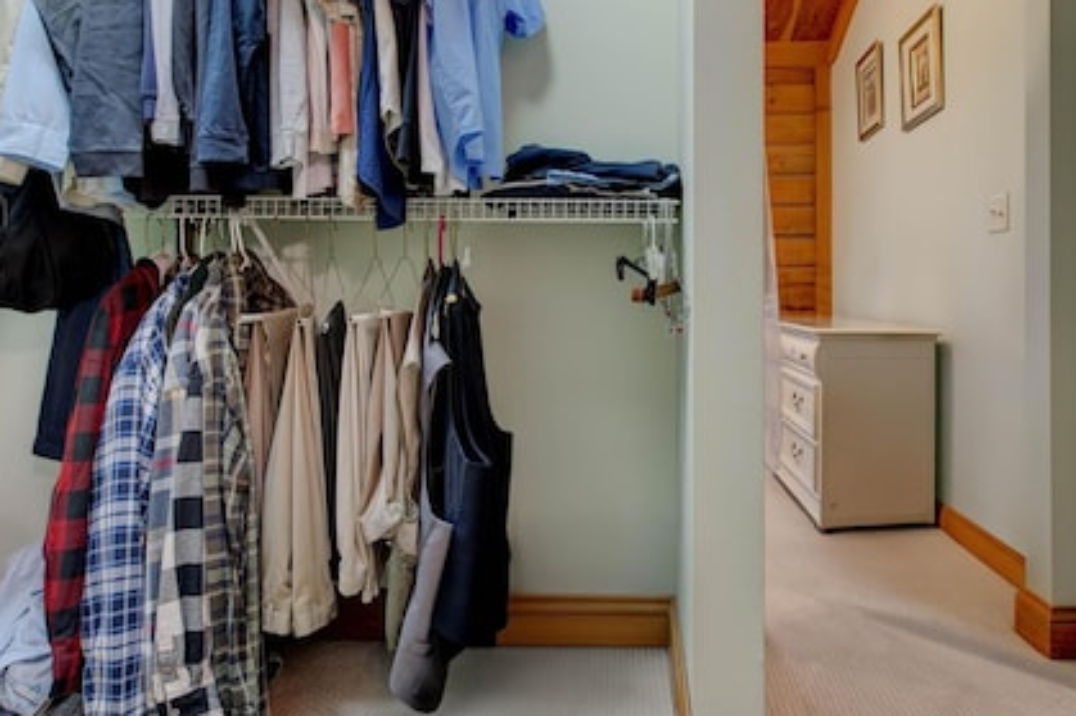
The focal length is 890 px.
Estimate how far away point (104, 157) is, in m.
1.482
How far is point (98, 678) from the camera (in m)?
1.484
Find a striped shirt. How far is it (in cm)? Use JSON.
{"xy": [234, 522], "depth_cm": 160.0}
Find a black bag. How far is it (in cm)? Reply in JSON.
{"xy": [24, 245], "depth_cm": 172.8}
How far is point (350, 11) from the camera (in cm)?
156.8
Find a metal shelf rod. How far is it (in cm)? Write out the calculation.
Location: (430, 211)
Endpoints: (152, 211), (676, 211)
Apparent size = 676 - 152 = 524 px
True size ≈ 105.8 cm
Distance = focal length · true size / apparent size = 890 · 105.8 / 524 = 179.7 cm
